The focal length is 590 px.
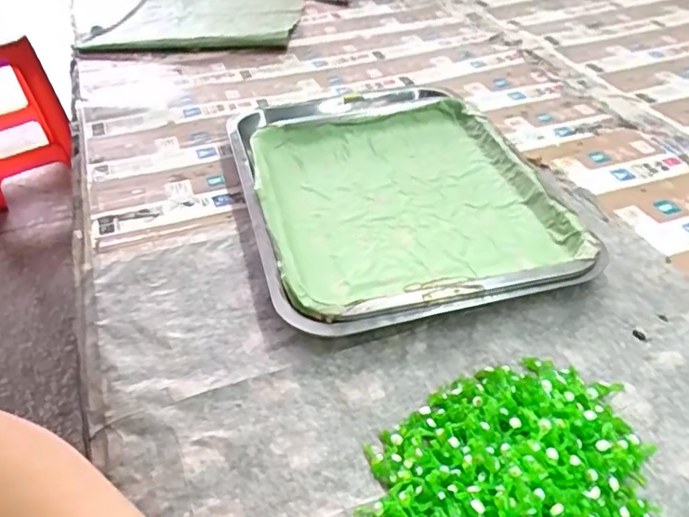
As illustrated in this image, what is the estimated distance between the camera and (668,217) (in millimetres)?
534

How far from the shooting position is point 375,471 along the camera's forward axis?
34.3cm

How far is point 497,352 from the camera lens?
414mm

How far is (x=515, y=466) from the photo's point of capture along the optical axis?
31.1 cm

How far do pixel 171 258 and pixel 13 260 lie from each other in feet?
4.329

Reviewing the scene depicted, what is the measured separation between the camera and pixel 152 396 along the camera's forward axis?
15.17 inches

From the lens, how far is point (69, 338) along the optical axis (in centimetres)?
135.8

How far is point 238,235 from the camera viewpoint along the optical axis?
51.2cm

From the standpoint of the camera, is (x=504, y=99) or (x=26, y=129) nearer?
(x=504, y=99)

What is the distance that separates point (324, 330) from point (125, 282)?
0.572 ft

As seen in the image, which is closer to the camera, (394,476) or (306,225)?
(394,476)

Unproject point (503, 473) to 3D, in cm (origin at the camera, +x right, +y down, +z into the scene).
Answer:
(8.3, 11.3, 31.1)

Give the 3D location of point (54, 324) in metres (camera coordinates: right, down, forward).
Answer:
(-0.678, 0.153, 1.387)

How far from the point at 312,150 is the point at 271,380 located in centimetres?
29.0

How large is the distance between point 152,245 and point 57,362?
97.9 centimetres

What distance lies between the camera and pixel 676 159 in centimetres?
60.4

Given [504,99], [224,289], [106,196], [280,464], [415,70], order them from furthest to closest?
[415,70] > [504,99] > [106,196] > [224,289] > [280,464]

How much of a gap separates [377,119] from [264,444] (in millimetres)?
399

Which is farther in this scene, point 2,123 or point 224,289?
point 2,123

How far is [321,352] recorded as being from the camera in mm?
411

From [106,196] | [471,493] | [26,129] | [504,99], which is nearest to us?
[471,493]

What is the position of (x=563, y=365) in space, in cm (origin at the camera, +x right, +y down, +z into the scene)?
(14.9, 7.3, 40.2)

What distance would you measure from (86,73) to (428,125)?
47.3cm
